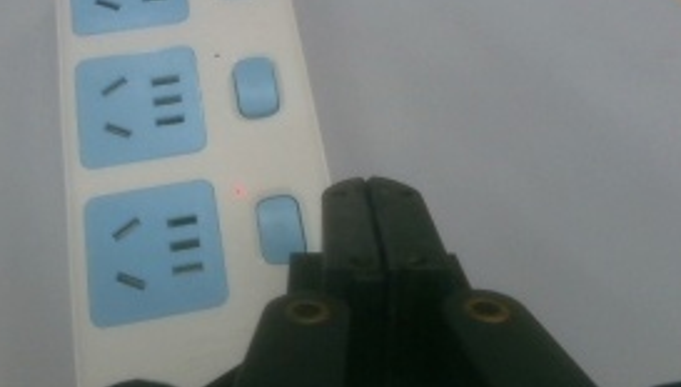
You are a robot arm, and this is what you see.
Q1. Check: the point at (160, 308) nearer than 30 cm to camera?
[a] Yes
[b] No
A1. [a]

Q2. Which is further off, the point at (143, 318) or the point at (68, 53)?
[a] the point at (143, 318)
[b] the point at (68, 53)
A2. [b]

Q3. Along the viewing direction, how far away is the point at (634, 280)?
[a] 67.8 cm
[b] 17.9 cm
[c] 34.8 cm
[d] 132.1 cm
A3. [b]

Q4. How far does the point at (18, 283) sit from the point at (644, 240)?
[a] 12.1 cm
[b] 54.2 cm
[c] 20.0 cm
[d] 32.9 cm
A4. [c]

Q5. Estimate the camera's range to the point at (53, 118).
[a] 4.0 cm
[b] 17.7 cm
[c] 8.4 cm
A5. [b]

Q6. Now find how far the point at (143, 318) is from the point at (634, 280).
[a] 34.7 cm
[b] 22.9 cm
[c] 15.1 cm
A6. [c]

